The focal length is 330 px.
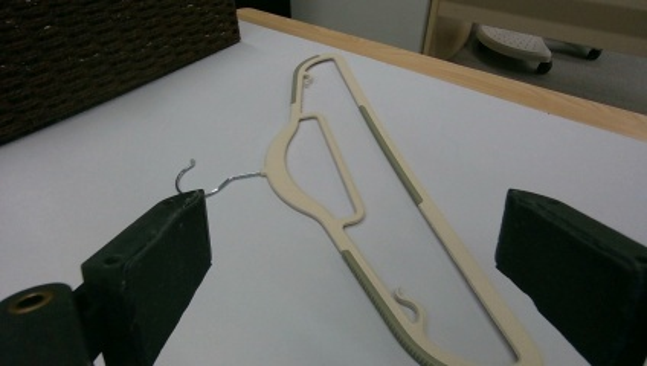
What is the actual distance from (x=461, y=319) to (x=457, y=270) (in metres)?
0.03

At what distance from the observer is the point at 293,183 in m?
0.29

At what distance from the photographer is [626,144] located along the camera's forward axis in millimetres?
312

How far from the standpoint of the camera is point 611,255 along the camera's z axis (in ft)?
0.21

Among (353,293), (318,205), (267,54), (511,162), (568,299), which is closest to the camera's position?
(568,299)

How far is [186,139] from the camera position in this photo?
1.125ft

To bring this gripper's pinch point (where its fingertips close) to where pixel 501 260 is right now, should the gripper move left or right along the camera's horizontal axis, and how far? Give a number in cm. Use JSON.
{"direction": "right", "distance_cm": 4.1}

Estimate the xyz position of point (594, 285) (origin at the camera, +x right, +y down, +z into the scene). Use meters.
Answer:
(0.055, 0.021, 0.067)

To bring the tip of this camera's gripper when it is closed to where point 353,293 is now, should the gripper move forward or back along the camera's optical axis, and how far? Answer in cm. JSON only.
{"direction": "forward", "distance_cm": 10.6}

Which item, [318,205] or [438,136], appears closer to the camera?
[318,205]

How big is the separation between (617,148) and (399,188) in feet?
0.70

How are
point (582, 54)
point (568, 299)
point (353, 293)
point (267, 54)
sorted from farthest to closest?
point (582, 54), point (267, 54), point (353, 293), point (568, 299)

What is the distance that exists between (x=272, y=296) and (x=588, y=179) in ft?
0.92

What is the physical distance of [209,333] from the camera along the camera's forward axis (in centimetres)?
20.3

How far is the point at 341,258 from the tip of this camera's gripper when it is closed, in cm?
13.4

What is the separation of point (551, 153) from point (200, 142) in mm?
339

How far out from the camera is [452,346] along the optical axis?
192mm

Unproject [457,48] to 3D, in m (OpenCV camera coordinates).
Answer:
(0.717, -0.720, 1.763)

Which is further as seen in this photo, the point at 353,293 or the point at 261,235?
the point at 261,235

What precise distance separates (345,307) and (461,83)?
356 mm

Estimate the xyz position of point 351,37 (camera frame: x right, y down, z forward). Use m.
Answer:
(0.049, -0.246, 0.558)

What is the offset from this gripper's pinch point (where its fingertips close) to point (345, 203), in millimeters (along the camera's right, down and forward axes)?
(10, 11, 162)

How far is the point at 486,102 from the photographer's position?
369 millimetres

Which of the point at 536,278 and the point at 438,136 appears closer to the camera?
the point at 536,278

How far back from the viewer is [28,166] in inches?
12.61

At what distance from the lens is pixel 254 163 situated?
1.026 ft

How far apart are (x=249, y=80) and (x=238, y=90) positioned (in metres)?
0.03
